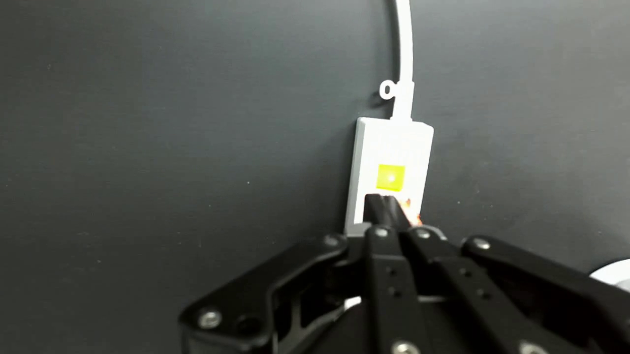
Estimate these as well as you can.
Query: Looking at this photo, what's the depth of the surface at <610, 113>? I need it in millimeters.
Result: Close to 301 mm.
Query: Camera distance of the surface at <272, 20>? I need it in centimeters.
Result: 26.9 cm or so.
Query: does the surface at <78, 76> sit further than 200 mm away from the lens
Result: yes
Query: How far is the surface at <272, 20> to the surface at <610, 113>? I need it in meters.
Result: Roughly 0.287 m in a straight line.
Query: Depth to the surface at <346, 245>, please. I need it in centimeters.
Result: The depth is 12.5 cm.
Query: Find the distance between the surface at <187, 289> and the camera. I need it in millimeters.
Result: 320 mm, roughly.
